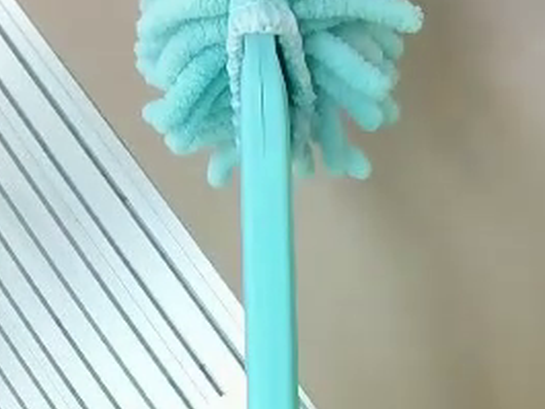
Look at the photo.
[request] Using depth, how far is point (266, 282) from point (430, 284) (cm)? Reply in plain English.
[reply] My estimate is 19.7 cm.
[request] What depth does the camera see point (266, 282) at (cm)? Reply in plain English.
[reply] Looks like 13.6 cm.
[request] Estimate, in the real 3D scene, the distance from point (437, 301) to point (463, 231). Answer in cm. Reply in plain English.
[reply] approx 3.3 cm
